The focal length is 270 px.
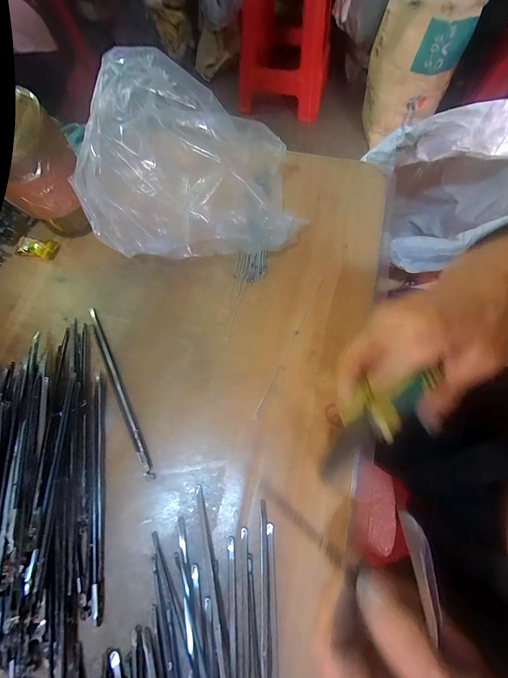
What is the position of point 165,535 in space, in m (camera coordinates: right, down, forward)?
(-0.074, 0.163, 0.221)

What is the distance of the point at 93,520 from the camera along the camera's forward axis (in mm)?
225

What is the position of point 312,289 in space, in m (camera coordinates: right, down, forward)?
(0.064, -0.054, 0.294)

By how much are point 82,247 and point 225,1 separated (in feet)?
5.239

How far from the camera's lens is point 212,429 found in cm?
25.0

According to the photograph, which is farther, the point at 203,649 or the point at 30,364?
the point at 30,364

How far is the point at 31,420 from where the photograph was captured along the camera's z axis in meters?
0.236

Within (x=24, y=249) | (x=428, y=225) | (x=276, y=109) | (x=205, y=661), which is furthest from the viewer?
(x=276, y=109)

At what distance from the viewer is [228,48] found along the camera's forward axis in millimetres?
1317

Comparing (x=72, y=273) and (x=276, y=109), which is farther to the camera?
(x=276, y=109)

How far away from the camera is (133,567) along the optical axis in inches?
8.43

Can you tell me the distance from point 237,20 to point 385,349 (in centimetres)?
176.6

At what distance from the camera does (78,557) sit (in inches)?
8.43

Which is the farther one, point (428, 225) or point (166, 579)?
point (428, 225)

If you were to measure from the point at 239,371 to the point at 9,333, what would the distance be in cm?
25.6

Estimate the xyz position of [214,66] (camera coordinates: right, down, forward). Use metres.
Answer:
(-0.210, -1.449, 1.419)

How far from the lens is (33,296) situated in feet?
1.001

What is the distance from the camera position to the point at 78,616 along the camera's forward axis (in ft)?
0.665

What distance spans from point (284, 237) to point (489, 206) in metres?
0.561

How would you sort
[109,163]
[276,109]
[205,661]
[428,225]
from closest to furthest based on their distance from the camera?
1. [205,661]
2. [109,163]
3. [428,225]
4. [276,109]

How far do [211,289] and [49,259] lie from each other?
0.663 ft

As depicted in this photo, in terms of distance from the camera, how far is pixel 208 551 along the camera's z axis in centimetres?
21.5

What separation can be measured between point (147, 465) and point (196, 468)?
4.4 centimetres
